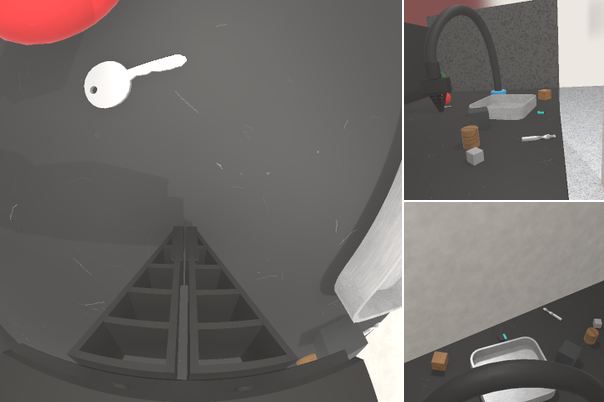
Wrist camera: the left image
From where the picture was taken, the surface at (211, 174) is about 11 centimetres away.
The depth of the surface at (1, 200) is 10 centimetres.
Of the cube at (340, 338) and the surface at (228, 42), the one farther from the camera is the cube at (340, 338).
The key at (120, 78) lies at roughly 8 centimetres from the camera.
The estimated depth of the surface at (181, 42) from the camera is 8 centimetres.
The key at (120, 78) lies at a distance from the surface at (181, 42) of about 3 centimetres.
